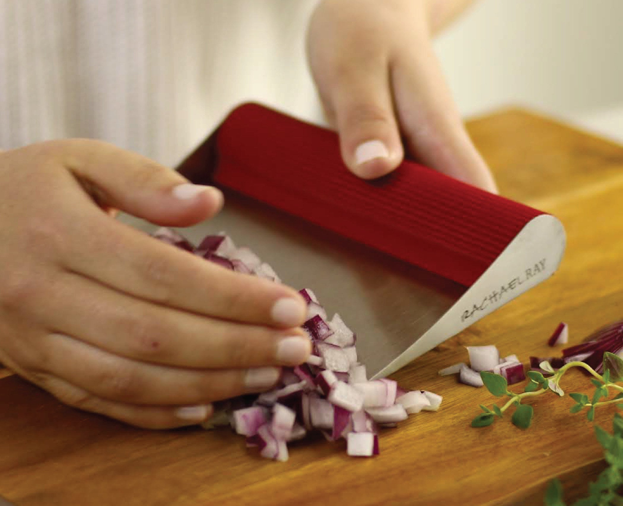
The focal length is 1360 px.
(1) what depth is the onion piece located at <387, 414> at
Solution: 20.1 inches
